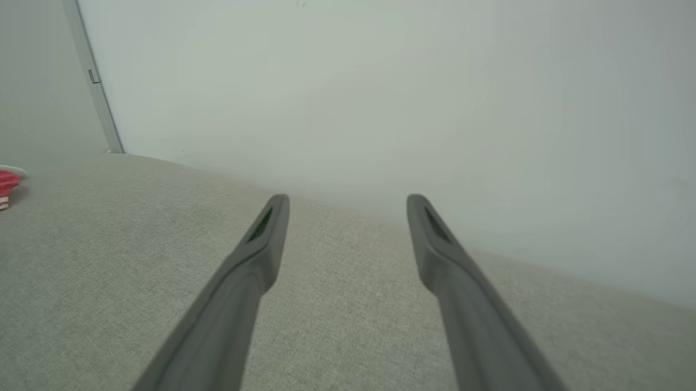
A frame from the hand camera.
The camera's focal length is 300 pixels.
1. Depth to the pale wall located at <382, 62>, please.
0.444 metres
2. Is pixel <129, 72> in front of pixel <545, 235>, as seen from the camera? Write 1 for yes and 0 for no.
0
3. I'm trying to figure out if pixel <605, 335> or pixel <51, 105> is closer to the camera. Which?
pixel <605, 335>
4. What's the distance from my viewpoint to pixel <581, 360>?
0.206 metres
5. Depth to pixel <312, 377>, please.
0.184 metres
